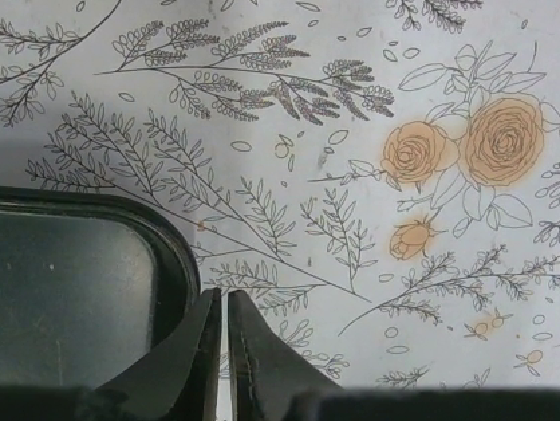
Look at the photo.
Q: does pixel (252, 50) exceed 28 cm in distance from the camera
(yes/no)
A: No.
